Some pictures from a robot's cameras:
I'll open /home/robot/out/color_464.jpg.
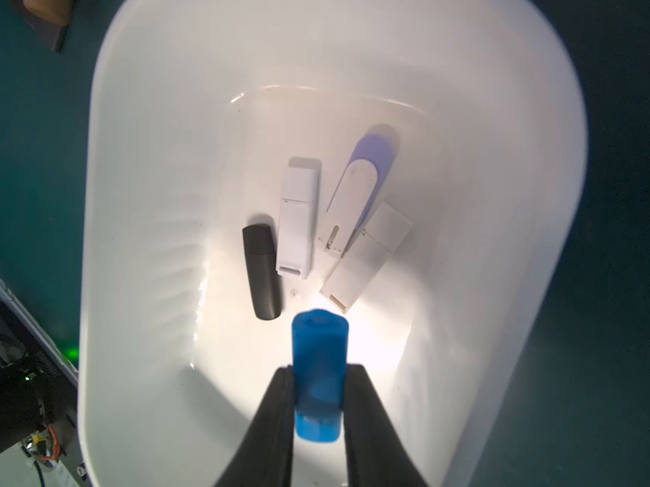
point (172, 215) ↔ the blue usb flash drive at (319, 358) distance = 4.3 in
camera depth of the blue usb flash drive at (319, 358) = 3.3 in
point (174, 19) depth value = 3.9 in
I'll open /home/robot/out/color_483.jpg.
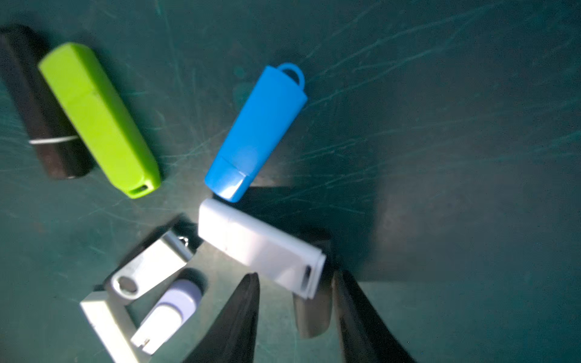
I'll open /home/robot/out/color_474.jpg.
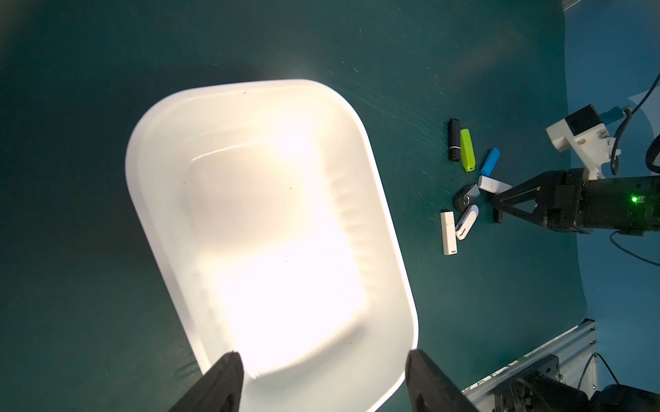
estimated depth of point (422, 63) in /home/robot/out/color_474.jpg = 12.2 in
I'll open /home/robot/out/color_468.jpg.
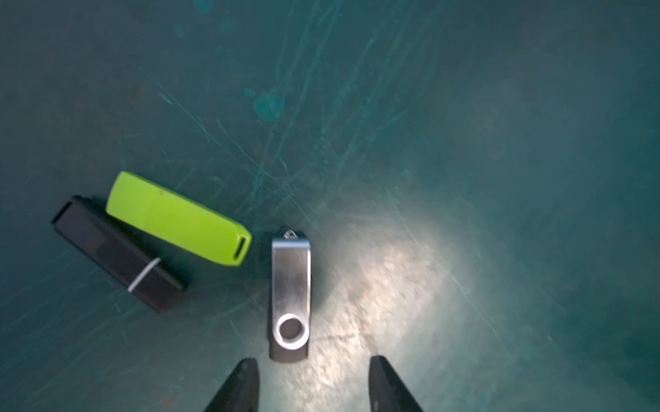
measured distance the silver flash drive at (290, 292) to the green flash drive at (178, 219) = 2.2 in
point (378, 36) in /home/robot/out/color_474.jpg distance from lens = 11.0 in
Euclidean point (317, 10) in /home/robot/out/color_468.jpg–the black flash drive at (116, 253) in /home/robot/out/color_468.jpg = 5.1 in
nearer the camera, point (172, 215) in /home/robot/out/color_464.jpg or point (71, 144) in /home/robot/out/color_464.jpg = point (172, 215) in /home/robot/out/color_464.jpg
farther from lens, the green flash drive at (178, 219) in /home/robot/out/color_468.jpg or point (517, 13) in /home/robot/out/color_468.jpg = point (517, 13) in /home/robot/out/color_468.jpg
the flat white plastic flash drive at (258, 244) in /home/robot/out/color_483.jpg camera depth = 3.4 in
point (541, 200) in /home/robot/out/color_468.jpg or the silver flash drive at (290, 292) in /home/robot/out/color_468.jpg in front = the silver flash drive at (290, 292) in /home/robot/out/color_468.jpg
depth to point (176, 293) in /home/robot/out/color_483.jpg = 4.3 in
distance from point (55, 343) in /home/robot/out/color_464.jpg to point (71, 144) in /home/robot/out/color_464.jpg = 7.0 in
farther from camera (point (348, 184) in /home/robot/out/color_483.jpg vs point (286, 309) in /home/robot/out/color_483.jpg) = point (286, 309) in /home/robot/out/color_483.jpg
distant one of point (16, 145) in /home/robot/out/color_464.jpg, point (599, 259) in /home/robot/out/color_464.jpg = point (16, 145) in /home/robot/out/color_464.jpg
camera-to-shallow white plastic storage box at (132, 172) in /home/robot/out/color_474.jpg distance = 4.7 in
